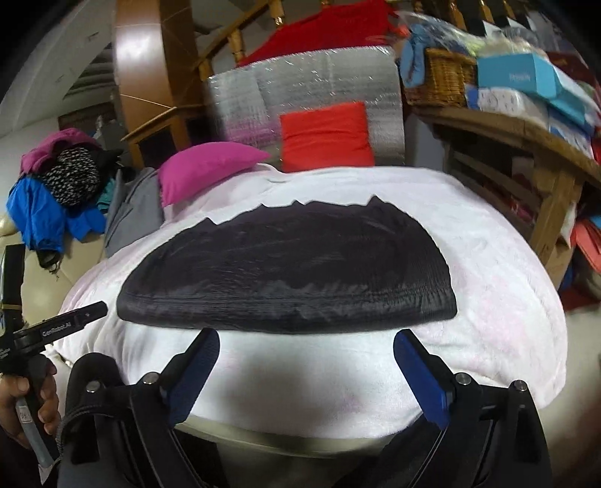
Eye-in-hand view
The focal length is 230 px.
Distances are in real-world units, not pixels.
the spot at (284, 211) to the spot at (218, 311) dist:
31.2 cm
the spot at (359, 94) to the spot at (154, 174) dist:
99.1 cm
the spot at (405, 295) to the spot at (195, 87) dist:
139.1 cm
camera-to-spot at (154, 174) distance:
77.9 cm
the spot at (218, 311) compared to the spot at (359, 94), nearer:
The spot at (218, 311)
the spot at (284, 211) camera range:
50.7 cm
